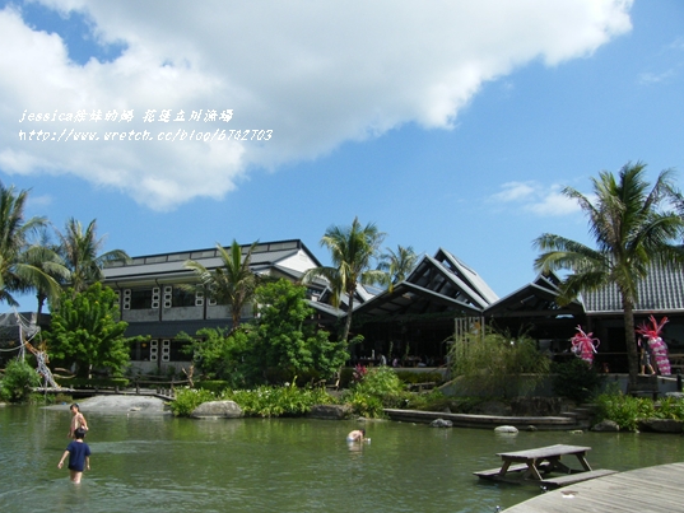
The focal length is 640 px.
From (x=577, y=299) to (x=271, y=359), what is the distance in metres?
12.9

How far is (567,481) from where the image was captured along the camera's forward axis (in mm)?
11004

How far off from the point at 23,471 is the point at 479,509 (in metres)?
8.89

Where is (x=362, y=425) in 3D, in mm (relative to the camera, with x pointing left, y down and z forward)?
(-690, 5756, 21700)

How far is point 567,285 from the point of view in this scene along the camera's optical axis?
74.2 ft

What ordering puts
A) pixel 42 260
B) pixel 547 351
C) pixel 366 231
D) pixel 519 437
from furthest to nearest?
pixel 42 260
pixel 366 231
pixel 547 351
pixel 519 437

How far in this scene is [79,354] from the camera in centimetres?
3161

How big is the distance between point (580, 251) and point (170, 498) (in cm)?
1691

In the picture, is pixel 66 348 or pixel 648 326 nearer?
pixel 648 326

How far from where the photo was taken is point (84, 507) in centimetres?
992

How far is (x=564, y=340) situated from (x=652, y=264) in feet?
18.4

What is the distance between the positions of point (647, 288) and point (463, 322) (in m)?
7.72

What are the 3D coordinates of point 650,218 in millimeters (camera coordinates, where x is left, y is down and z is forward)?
(-10337, -1279, 21556)

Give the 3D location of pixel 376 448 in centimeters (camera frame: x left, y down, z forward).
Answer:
(-87, 486, 1614)

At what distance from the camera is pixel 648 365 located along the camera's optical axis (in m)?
23.1

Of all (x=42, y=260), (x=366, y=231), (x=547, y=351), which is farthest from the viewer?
(x=42, y=260)

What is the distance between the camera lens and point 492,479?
1194 centimetres

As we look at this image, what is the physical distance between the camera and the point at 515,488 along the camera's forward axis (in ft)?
37.7

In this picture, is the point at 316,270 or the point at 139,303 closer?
the point at 316,270

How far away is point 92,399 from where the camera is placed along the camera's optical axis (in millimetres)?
26888

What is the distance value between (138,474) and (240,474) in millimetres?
2015

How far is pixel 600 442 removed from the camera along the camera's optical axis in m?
17.4
